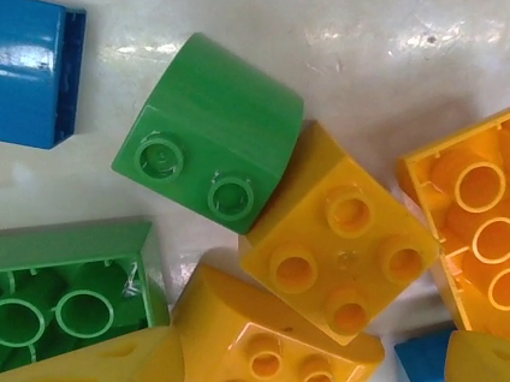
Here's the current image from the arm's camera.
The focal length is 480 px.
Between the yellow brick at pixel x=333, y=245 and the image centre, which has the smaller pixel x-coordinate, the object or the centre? the centre
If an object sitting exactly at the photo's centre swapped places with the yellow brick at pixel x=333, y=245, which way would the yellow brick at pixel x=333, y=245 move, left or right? left
